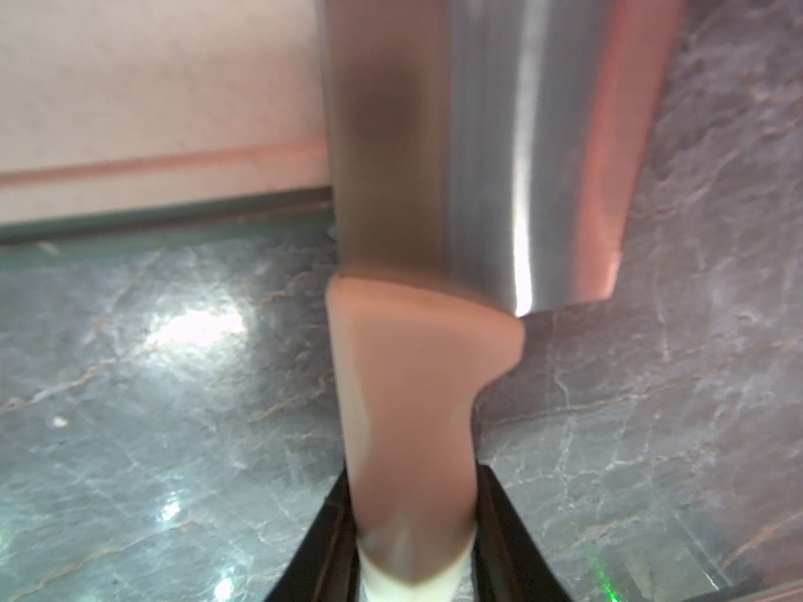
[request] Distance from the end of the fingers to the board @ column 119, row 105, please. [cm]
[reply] Around 9.9 centimetres, I'd say.
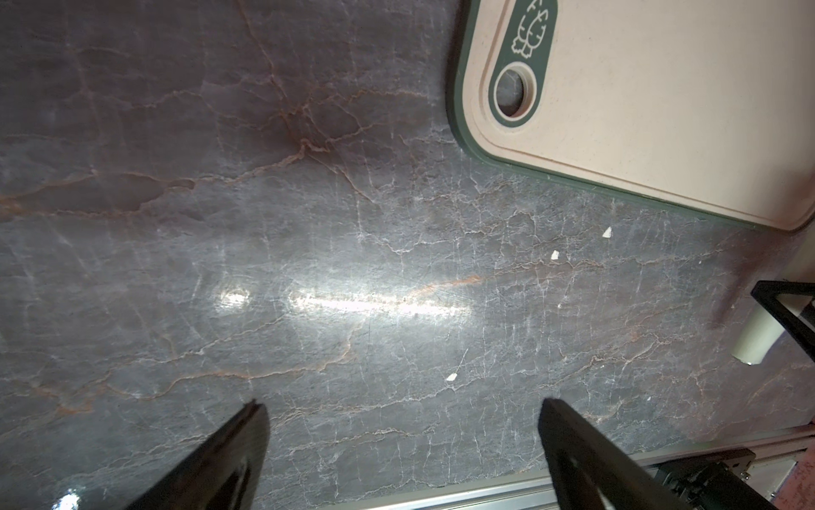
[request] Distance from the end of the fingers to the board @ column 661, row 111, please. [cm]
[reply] Around 24.2 centimetres, I'd say.
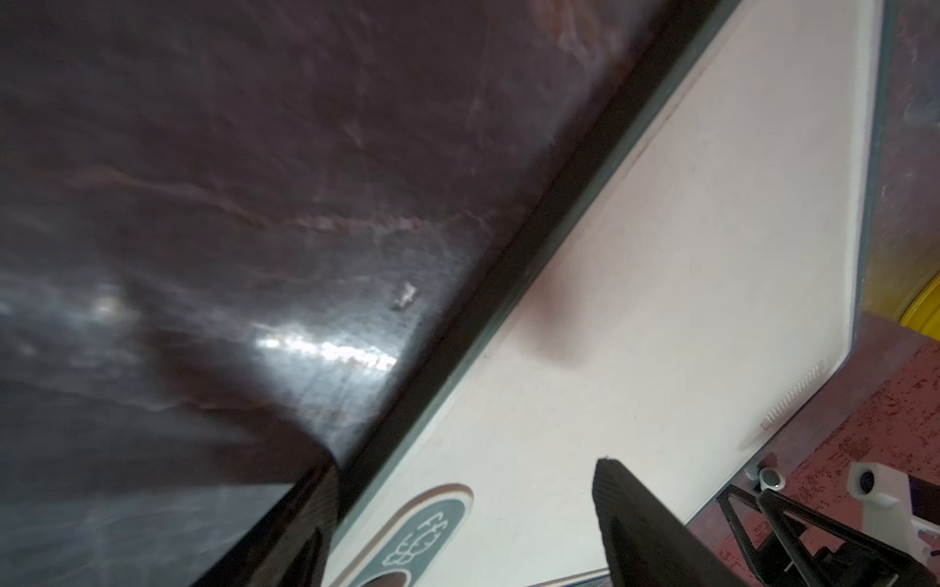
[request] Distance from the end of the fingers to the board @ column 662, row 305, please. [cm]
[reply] Around 8.6 centimetres, I'd say.
